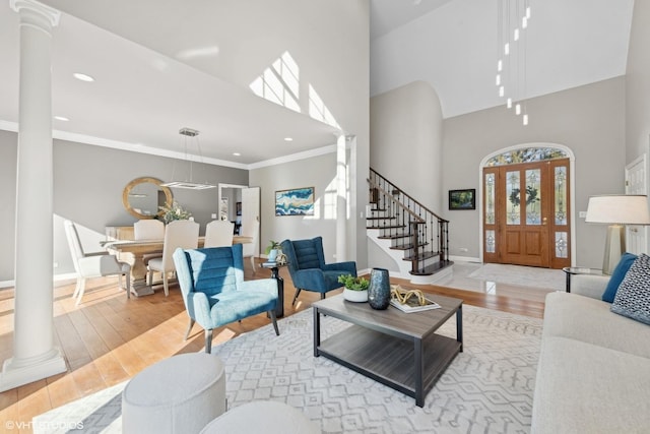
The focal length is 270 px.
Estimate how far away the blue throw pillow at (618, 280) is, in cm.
214.8
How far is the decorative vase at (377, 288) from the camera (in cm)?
209.0
